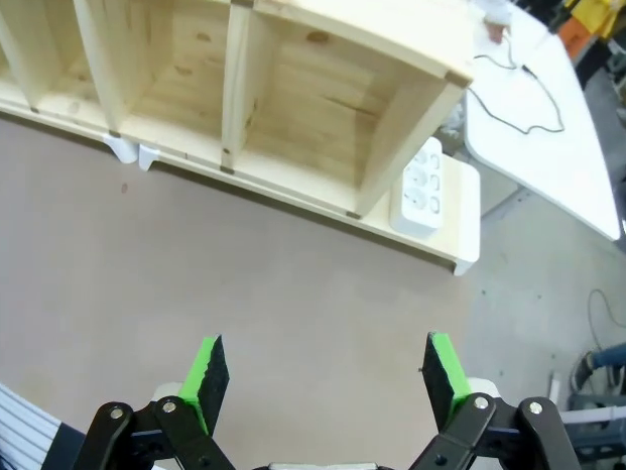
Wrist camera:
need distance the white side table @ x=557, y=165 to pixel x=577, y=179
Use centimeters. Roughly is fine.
9
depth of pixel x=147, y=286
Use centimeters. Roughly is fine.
46
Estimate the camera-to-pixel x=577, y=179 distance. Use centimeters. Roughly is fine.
84
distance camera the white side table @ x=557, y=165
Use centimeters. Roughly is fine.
83
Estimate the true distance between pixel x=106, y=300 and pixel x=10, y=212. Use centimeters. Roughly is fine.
24
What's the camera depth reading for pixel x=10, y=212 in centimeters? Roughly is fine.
45
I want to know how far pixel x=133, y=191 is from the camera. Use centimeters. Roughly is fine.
51
